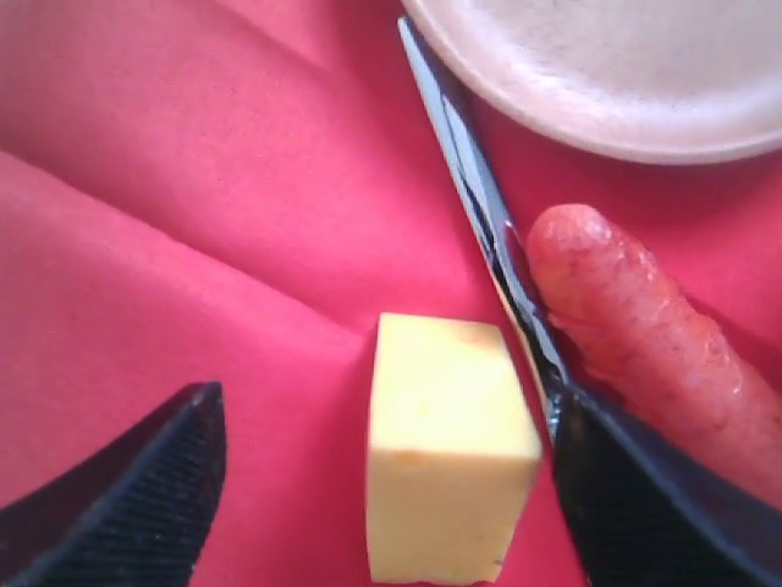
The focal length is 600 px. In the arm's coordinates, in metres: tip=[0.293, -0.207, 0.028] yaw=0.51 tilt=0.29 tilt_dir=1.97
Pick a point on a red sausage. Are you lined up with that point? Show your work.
Red sausage: at (666, 357)
Spot straight below the gripper: (397, 426)
Gap right in the picture ~ 0.061 m
Gap up in the picture ~ 0.011 m
Picture right, in the arm's axes = (cos(yaw), sin(yaw)) = (cos(0.51), sin(0.51)) = (0.873, 0.488)
Picture up, in the arm's axes = (-sin(yaw), cos(yaw)) = (-0.488, 0.873)
Move = gap right * picture right + gap up * picture up = 0.061 * (0.873, 0.488) + 0.011 * (-0.488, 0.873) = (0.048, 0.039) m
New position = tip + move = (0.293, -0.207) + (0.048, 0.039) = (0.341, -0.168) m
Length of the move = sqrt(0.048**2 + 0.039**2) = 0.062 m
Lined up (within 0.02 m)? 0.062 >= 0.02, so no
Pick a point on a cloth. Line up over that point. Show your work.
Cloth: at (226, 190)
Spot straight below the gripper: (397, 426)
Gap right in the picture ~ -0.042 m
Gap up in the picture ~ 0.049 m
Picture right, in the arm's axes = (cos(yaw), sin(yaw)) = (cos(0.51), sin(0.51)) = (0.873, 0.488)
Picture up, in the arm's axes = (-sin(yaw), cos(yaw)) = (-0.488, 0.873)
Move = gap right * picture right + gap up * picture up = -0.042 * (0.873, 0.488) + 0.049 * (-0.488, 0.873) = (-0.061, 0.022) m
New position = tip + move = (0.293, -0.207) + (-0.061, 0.022) = (0.232, -0.185) m
Length of the move = sqrt((-0.061)**2 + 0.022**2) = 0.065 m
Already lined up (within 0.02 m)? 0.065 >= 0.02, so no
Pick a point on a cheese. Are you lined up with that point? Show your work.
Cheese: at (455, 440)
Spot straight below the gripper: (397, 426)
Gap right in the picture ~ 0.011 m
Gap up in the picture ~ -0.001 m
Picture right, in the arm's axes = (cos(yaw), sin(yaw)) = (cos(0.51), sin(0.51)) = (0.873, 0.488)
Picture up, in the arm's axes = (-sin(yaw), cos(yaw)) = (-0.488, 0.873)
Move = gap right * picture right + gap up * picture up = 0.011 * (0.873, 0.488) + (-0.001) * (-0.488, 0.873) = (0.010, 0.004) m
New position = tip + move = (0.293, -0.207) + (0.010, 0.004) = (0.303, -0.203) m
Length of the move = sqrt(0.010**2 + 0.004**2) = 0.011 m
Lined up (within 0.02 m)? 0.011 < 0.02, so yes
